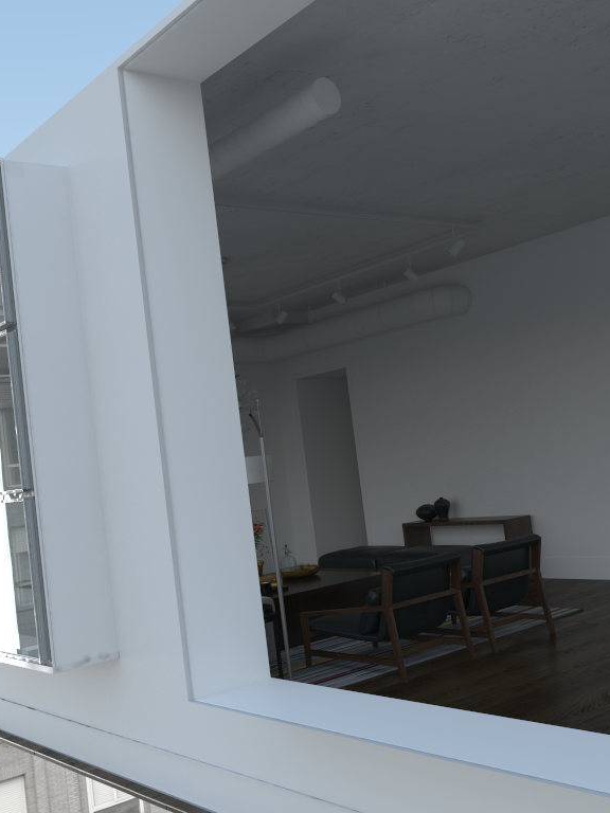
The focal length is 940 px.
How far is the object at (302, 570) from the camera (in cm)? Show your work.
Edges: (281, 574), (320, 568)
Real size ≈ 34.2 cm
Size in pixels = sqrt((320 - 281)^2 + (574 - 568)^2) = 39 px
Distance = focal length * real size / size in pixels = 940 * 34.2 / 39 = 824.3 cm
